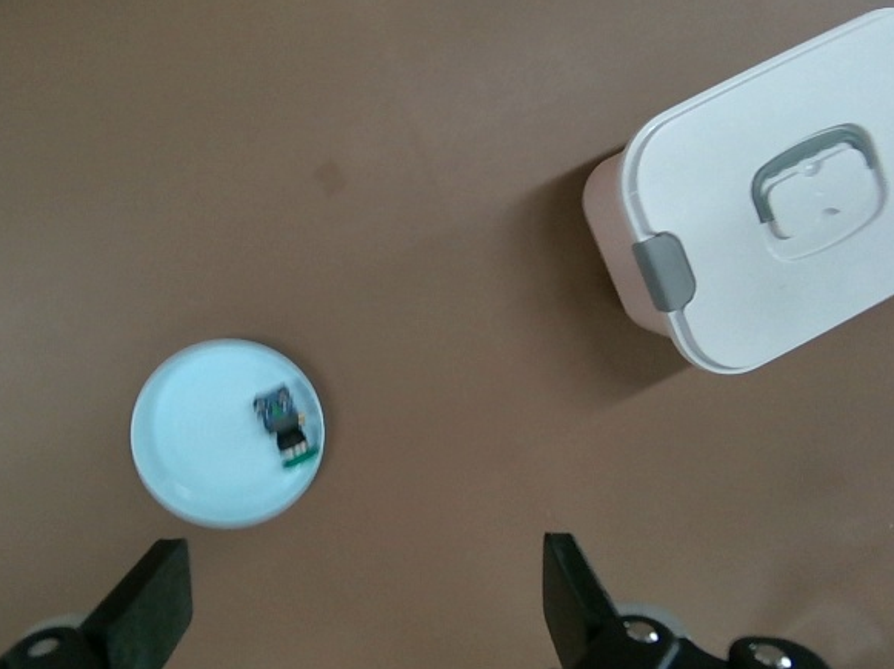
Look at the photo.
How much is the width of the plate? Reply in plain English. Side to side, the width of the plate is about 18.4 cm.
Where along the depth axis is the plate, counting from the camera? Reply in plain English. From where the picture was taken, the plate is about 59.9 cm away.
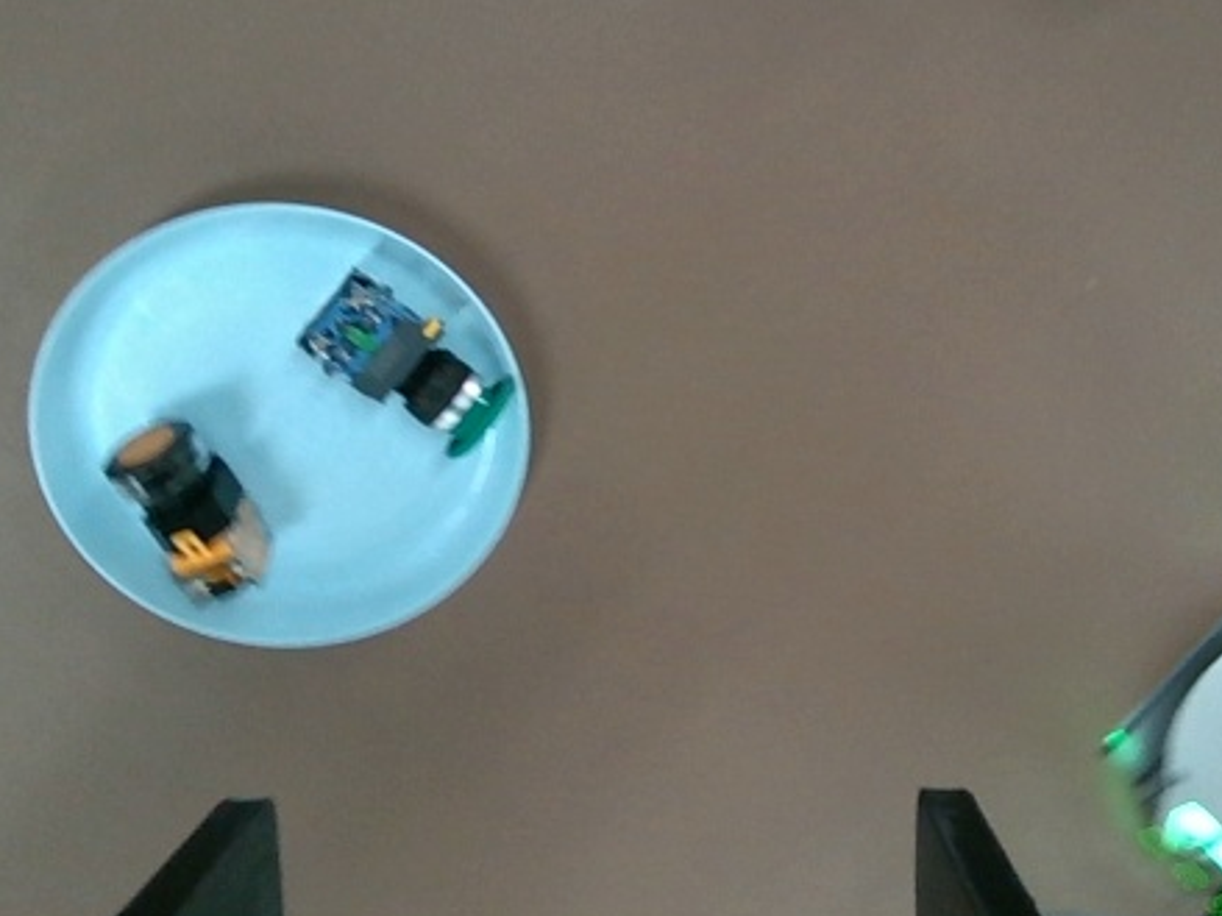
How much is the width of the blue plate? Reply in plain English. Side to side, the width of the blue plate is about 18.6 cm.
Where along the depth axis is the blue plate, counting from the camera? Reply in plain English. From where the picture was taken, the blue plate is about 41.1 cm away.
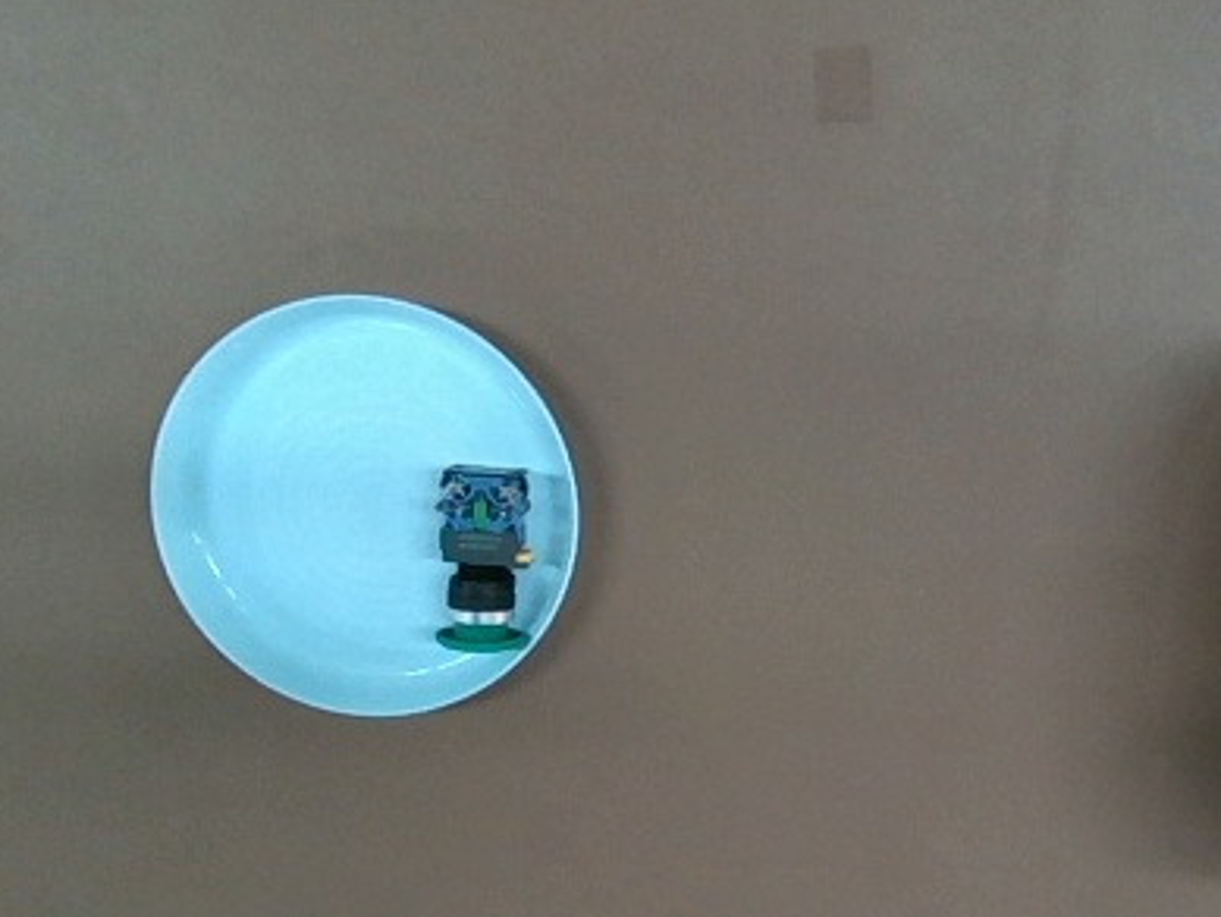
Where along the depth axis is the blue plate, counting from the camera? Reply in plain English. From where the picture was taken, the blue plate is about 52.9 cm away.
